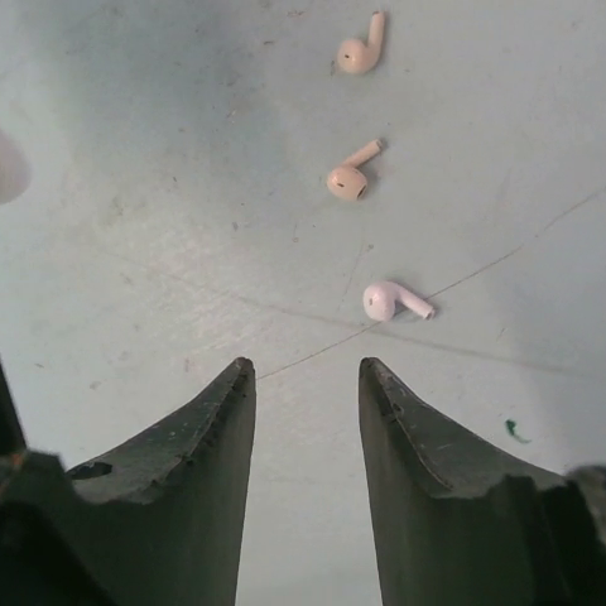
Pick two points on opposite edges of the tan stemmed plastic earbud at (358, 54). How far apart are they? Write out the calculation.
True size ≈ 2.7 cm
Edge pixels: (342, 70), (384, 30)
Size in pixels = √((384 - 342)² + (70 - 30)²) = 58 px
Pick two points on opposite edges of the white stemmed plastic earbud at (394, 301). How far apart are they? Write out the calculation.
True size ≈ 2.8 cm
Edge pixels: (362, 301), (424, 301)
Size in pixels = 424 - 362 = 62 px
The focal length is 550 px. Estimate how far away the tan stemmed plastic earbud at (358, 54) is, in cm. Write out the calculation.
Depth = focal length × true size / size in pixels = 550 × 2.7 / 58 = 25.6 cm
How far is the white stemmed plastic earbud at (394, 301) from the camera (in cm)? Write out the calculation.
Depth = focal length × true size / size in pixels = 550 × 2.8 / 62 = 24.8 cm
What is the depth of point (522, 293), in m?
0.23
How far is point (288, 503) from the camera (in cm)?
26.4
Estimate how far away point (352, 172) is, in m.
0.25
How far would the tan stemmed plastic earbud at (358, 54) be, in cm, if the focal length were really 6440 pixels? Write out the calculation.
Depth = focal length × true size / size in pixels = 6440 × 2.7 / 58 = 299.8 cm
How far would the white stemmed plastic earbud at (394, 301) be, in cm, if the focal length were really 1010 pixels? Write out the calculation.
Depth = focal length × true size / size in pixels = 1010 × 2.8 / 62 = 45.6 cm
